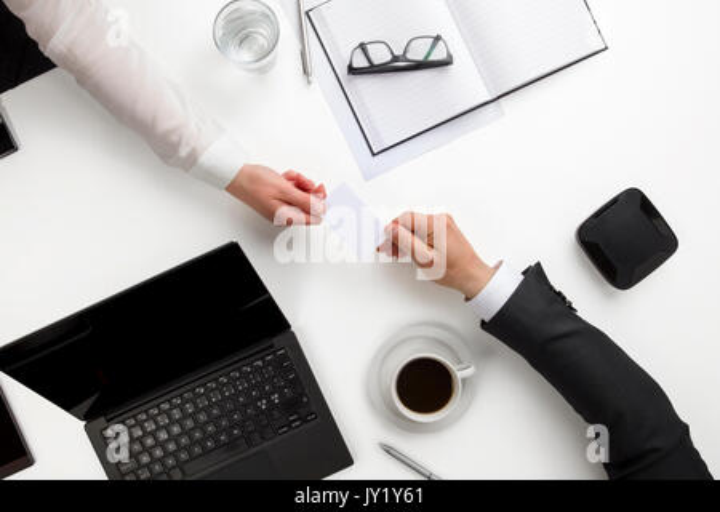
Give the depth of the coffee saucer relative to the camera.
1.32 meters
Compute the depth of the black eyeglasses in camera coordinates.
1.33 meters
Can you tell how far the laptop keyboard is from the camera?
1.30 meters
